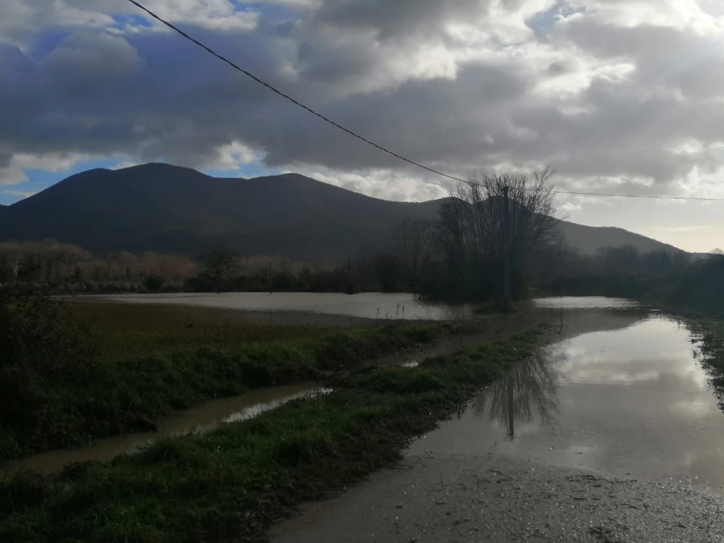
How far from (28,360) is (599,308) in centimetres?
4566

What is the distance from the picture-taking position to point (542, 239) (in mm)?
63786

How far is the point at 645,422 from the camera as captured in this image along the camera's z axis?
10.4 m

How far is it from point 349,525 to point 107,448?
5249 millimetres

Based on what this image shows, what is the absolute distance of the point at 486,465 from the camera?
779 cm

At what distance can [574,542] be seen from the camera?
5.31m

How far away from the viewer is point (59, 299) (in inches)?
482

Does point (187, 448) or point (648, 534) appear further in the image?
point (187, 448)

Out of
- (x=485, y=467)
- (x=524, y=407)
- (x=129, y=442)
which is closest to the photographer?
(x=485, y=467)

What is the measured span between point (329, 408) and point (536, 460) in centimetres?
390

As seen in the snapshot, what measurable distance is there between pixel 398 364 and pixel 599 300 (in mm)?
53474

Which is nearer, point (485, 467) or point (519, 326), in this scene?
point (485, 467)

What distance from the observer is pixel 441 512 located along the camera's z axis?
6107 millimetres

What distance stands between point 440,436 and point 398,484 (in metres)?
2.52

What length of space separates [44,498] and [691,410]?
10499mm

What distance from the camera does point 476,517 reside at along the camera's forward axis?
5.95m

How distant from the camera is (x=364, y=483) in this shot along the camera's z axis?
709 cm

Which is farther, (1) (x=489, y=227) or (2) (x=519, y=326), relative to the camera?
(1) (x=489, y=227)

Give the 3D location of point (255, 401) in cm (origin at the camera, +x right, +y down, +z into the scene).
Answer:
(-228, 278, 1309)

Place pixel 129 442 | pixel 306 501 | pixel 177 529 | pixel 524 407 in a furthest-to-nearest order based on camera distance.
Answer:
pixel 524 407, pixel 129 442, pixel 306 501, pixel 177 529

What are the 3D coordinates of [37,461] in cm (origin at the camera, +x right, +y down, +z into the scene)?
(-458, 269, 859)

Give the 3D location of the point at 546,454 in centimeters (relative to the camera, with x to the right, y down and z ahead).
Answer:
(246, 245, 835)

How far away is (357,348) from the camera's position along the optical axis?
19727 millimetres
